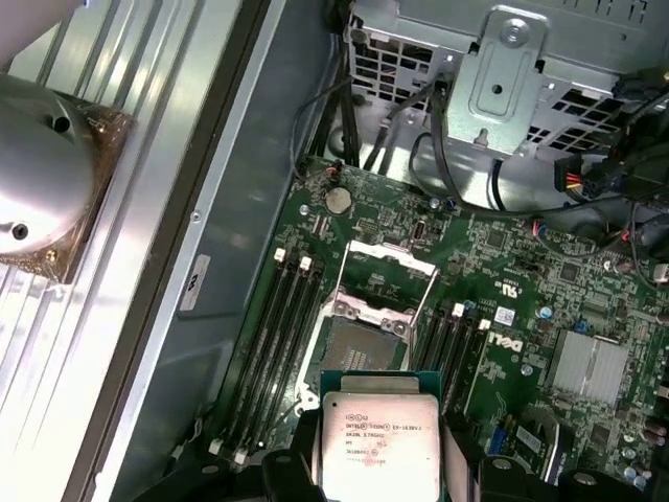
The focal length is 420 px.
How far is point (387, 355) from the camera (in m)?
0.306
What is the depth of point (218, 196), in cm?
18.1
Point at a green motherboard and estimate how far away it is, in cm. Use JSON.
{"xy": [541, 340], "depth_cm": 30.1}
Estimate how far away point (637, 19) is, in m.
0.238
